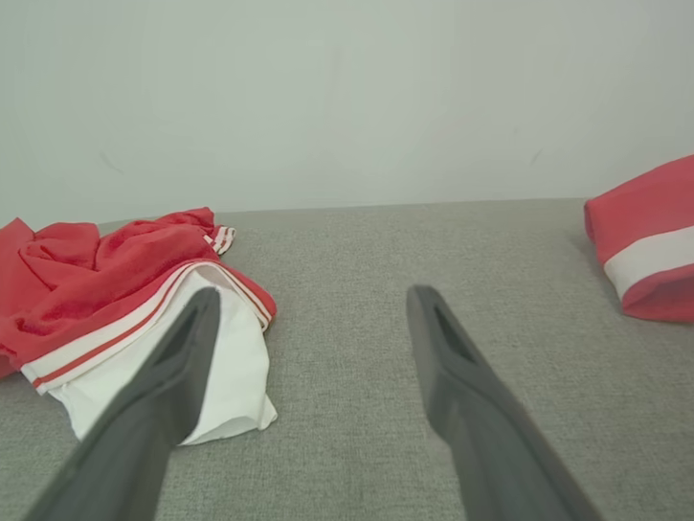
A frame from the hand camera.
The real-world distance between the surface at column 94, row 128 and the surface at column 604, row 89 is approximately 0.675 m.
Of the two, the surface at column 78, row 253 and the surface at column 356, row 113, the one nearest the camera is the surface at column 78, row 253.
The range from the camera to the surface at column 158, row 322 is 0.259 m.
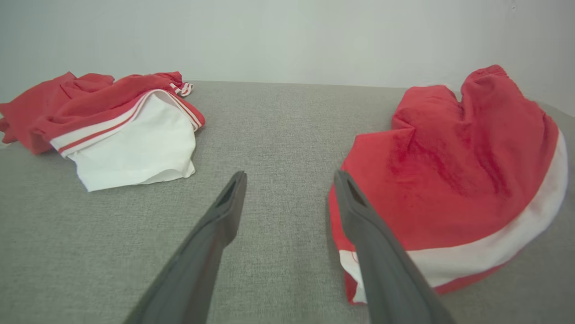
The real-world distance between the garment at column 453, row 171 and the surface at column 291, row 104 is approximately 0.225 m.
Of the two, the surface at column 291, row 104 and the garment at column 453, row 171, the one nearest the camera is the garment at column 453, row 171.
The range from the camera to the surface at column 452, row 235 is 0.168 m.
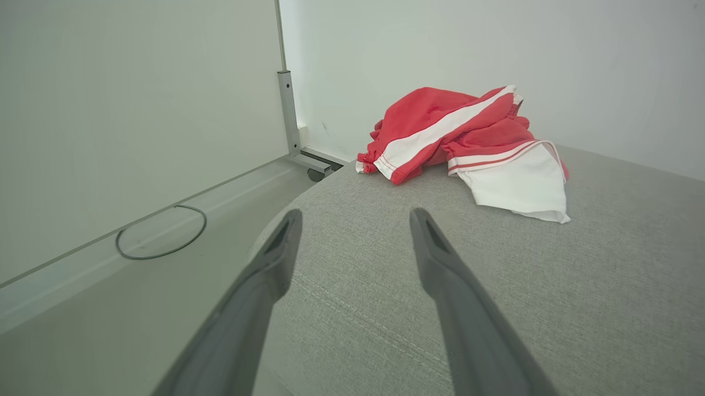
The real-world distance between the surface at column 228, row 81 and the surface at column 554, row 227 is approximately 0.824 m.
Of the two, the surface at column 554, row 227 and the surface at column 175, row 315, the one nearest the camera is the surface at column 554, row 227.
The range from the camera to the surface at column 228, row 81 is 0.736 m.
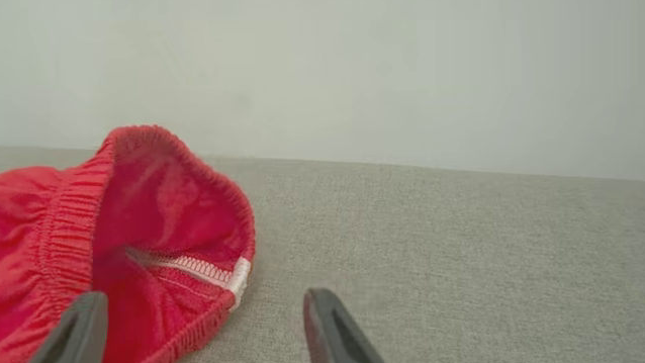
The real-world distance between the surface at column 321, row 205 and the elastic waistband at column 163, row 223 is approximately 0.126 m.
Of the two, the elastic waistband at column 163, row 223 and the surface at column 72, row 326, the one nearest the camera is the surface at column 72, row 326.
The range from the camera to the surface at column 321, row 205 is 0.332 m.
